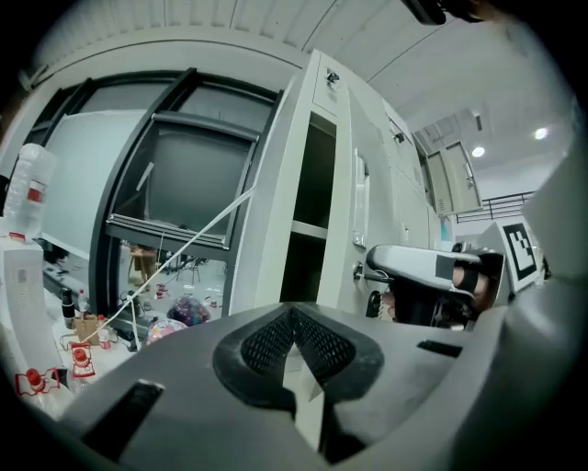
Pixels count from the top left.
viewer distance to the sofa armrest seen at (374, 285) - not visible
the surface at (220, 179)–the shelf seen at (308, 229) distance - 882 millimeters
